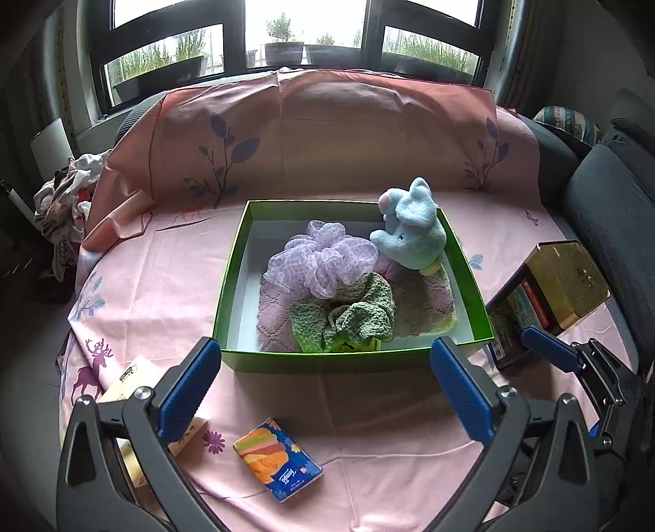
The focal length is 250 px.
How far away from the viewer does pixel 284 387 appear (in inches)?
9.48

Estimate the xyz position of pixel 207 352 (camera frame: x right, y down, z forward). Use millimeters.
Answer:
(-53, 37, 96)

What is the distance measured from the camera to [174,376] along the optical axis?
7.5cm

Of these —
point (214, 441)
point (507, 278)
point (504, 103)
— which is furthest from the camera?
point (504, 103)

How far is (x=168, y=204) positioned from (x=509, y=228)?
70.6 cm

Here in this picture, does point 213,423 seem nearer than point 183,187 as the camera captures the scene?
Yes

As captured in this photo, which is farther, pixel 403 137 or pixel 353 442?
pixel 403 137

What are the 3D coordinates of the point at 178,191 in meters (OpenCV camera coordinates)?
(-0.307, -0.156, 0.432)

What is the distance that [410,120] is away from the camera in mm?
433

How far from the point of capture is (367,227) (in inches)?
13.61

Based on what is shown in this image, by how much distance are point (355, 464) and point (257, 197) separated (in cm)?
44.5

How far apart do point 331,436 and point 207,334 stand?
18.2 cm

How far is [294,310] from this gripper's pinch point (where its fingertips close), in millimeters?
114

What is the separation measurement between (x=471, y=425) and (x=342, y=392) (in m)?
0.20

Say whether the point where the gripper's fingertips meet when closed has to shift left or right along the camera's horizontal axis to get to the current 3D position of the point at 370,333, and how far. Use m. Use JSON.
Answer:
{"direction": "right", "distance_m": 0.035}

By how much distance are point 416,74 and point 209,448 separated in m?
1.49

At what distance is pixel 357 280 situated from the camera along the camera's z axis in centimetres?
24.0

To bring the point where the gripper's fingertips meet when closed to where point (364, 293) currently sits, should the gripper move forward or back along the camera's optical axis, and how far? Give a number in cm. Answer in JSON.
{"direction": "forward", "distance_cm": 10.8}

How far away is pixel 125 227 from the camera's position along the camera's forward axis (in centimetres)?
34.6

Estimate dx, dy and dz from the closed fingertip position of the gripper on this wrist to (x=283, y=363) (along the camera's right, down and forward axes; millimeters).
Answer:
(-40, 52, 85)

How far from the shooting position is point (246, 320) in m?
0.28

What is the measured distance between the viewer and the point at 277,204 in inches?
12.54

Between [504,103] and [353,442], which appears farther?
[504,103]

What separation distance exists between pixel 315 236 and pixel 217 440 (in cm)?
24.6

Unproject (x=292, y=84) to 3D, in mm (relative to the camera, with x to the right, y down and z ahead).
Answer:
(-67, -345, 379)

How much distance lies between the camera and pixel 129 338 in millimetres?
242

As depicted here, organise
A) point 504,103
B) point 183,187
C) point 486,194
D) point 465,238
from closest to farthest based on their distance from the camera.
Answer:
point 465,238 → point 183,187 → point 486,194 → point 504,103
